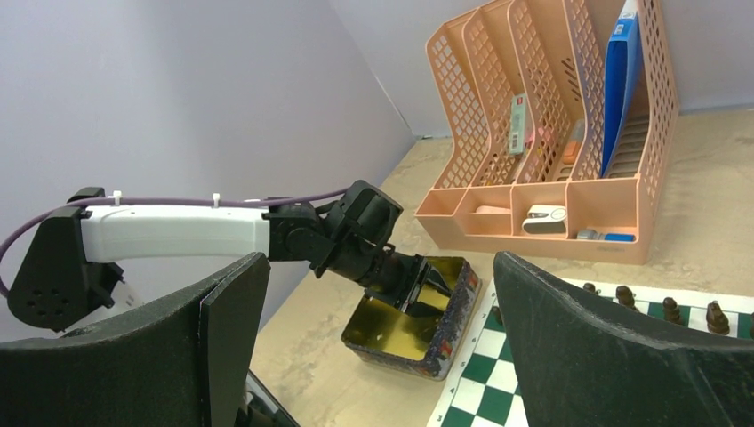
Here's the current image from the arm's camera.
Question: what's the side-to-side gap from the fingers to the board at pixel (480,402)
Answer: Should be 11.6 centimeters to the right.

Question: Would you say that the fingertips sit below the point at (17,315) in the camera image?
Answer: No.

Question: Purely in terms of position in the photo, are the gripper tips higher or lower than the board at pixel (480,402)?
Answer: In the photo, the gripper tips appear higher than the board at pixel (480,402).

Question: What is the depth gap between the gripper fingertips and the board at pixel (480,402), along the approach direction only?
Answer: Approximately 3.4 centimeters.

